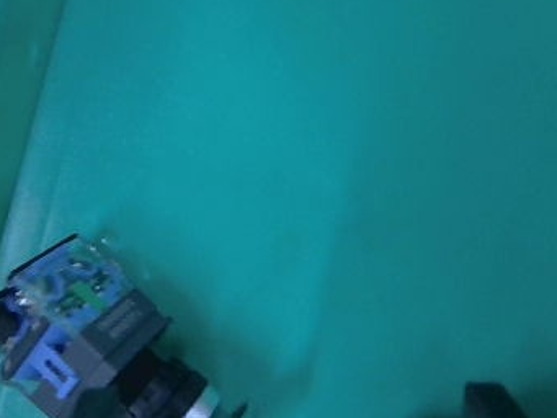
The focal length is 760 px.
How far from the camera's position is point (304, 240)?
239 millimetres

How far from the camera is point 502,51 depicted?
23.7 centimetres

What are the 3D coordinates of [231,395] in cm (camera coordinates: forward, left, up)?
(24.1, 1.5, -5.8)

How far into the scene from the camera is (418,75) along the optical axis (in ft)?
0.779

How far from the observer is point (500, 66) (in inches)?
9.35

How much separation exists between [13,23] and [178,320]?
0.342ft

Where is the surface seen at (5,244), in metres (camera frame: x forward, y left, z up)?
(0.237, 0.086, -0.011)

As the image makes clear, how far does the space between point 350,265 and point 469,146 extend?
52mm

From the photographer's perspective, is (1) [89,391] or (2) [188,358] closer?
(1) [89,391]

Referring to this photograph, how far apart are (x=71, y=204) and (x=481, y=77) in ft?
0.440

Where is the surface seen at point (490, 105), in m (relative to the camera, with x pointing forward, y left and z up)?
(0.238, -0.066, 0.032)

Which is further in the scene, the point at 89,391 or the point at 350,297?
the point at 350,297

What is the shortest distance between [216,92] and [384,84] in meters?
0.053

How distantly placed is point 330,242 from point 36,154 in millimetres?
97

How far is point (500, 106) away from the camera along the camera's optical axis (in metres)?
0.238

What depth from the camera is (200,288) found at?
239 millimetres

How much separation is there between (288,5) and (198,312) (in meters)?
0.101

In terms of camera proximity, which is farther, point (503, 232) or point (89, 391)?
point (503, 232)

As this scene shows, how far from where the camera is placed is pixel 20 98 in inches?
9.02

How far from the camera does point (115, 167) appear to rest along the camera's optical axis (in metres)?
0.237

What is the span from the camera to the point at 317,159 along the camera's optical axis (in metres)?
0.238
